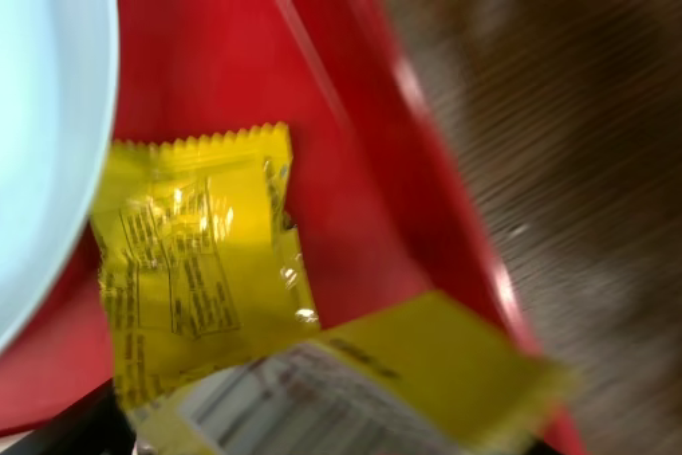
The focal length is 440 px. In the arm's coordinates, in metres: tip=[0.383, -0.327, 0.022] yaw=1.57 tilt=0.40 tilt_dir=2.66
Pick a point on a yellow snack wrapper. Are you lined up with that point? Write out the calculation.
Yellow snack wrapper: pixel (208, 302)
Where the gripper would land: (266, 356)
Offset right in the image ≈ -0.016 m
Offset up in the image ≈ 0.021 m
Image right, in the arm's axes = (cos(yaw), sin(yaw)) = (cos(1.57), sin(1.57)) = (0.001, 1.000)
Image up, in the arm's axes = (-sin(yaw), cos(yaw)) = (-1.000, 0.001)
Move = offset right * image right + offset up * image up = -0.016 * (0.001, 1.000) + 0.021 * (-1.000, 0.001) = (-0.021, -0.016) m
New position = tip + move = (0.383, -0.327) + (-0.021, -0.016) = (0.362, -0.343) m
Length of the move = sqrt((-0.021)^2 + (-0.016)^2) = 0.026 m
Lined up (within 0.02 m)? 0.026 >= 0.02, so no
